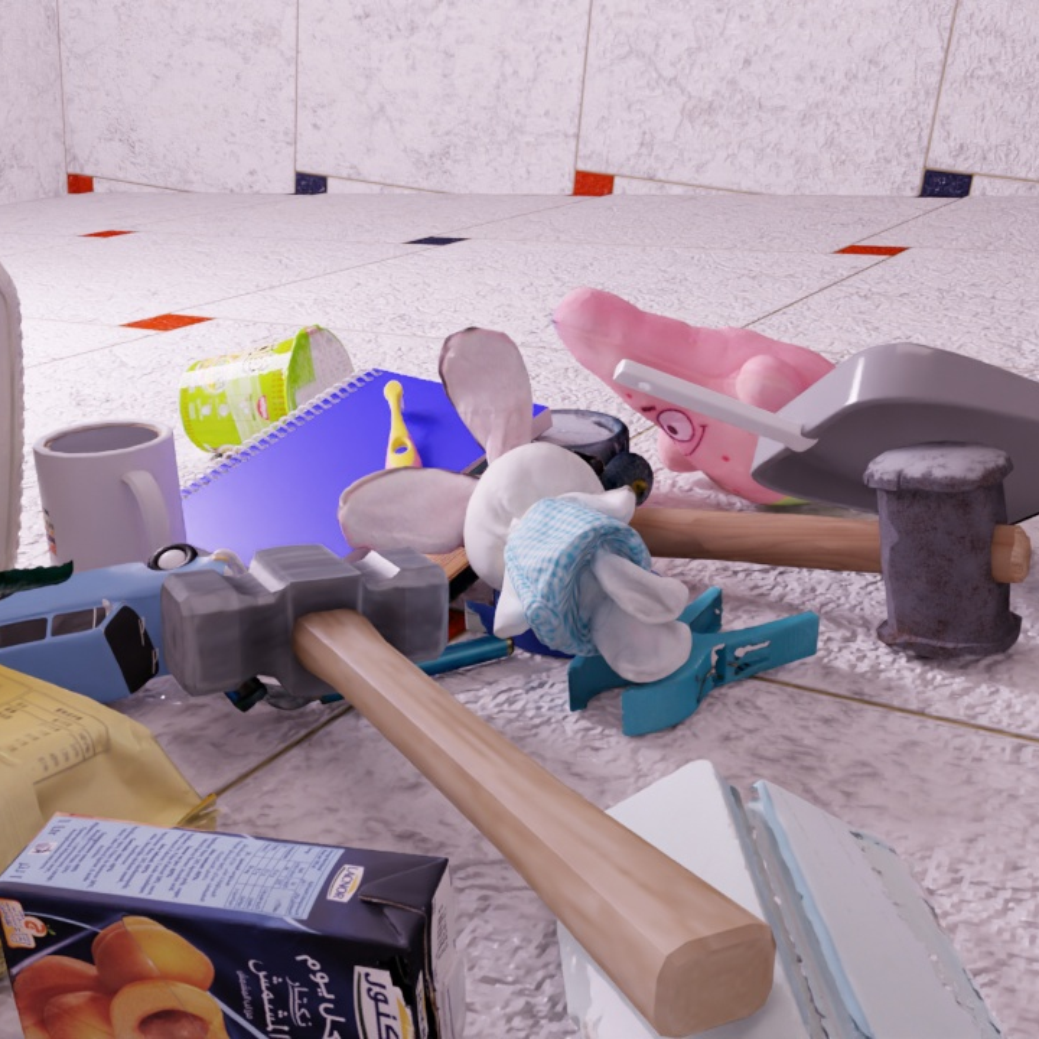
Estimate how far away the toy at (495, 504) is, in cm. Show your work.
Endpoints: (376, 472), (675, 672)
Real span ≈ 16.8 cm
Span in the image = √((675 − 376)² + (672 − 472)²) = 360 px
Focal length ≈ 1320 px
Depth = focal length × real span / span in the image = 1320 × 16.8 / 360 = 61.6 cm
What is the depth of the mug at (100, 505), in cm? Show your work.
Endpoints: (39, 496), (181, 496)
Real span ≈ 7.7 cm
Span in the image = 181 − 39 = 142 px
Depth = focal length × real span / span in the image = 1320 × 7.7 / 142 = 71.6 cm
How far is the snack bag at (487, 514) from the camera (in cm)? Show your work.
Endpoints: (345, 537), (602, 488)
Real span ≈ 14.2 cm
Span in the image = √((602 − 345)² + (537 − 488)²) = 262 px
Depth = focal length × real span / span in the image = 1320 × 14.2 / 262 = 71.5 cm
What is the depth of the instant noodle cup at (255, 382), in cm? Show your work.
Endpoints: (183, 429), (334, 334)
Real span ≈ 13.1 cm
Span in the image = √((334 − 183)² + (429 − 334)²) = 178 px
Depth = focal length × real span / span in the image = 1320 × 13.1 / 178 = 97.1 cm
